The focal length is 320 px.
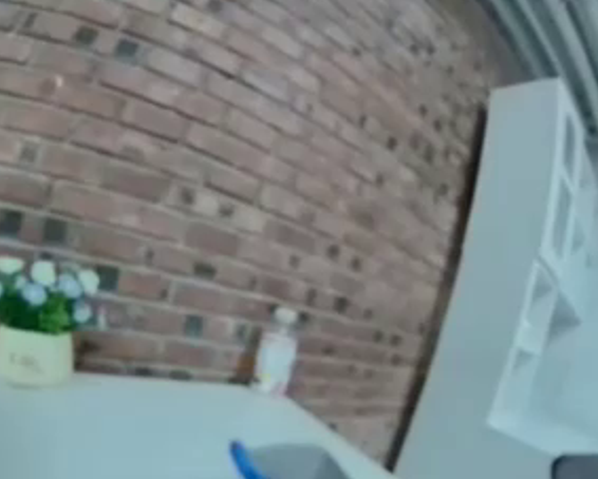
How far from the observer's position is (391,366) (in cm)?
89.4

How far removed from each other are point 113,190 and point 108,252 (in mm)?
104

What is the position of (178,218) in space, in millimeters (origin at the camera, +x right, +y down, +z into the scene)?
(-217, -45, 581)

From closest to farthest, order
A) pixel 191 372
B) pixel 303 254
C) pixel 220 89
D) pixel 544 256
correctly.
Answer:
pixel 191 372 → pixel 220 89 → pixel 303 254 → pixel 544 256

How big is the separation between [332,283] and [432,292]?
42.4 centimetres

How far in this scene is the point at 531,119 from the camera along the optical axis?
36.96 inches

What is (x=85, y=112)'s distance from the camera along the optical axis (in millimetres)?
501

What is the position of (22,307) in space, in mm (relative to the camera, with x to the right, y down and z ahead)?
(-369, 62, 346)

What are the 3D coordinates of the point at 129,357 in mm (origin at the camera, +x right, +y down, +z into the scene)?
(-312, 198, 513)

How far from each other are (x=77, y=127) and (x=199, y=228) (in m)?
0.276

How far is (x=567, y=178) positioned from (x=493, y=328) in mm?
579

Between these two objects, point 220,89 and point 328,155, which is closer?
point 220,89

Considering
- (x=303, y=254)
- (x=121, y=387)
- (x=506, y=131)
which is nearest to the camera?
(x=121, y=387)

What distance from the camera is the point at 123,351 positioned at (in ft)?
1.667

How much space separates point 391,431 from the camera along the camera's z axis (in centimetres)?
90.7

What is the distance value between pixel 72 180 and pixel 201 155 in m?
0.228

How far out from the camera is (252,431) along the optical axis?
39.3 cm

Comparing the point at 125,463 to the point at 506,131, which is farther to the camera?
the point at 506,131

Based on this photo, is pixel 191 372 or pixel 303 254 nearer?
pixel 191 372

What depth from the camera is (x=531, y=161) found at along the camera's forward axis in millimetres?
895

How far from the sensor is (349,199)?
79.8 cm

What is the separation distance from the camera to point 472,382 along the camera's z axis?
779mm
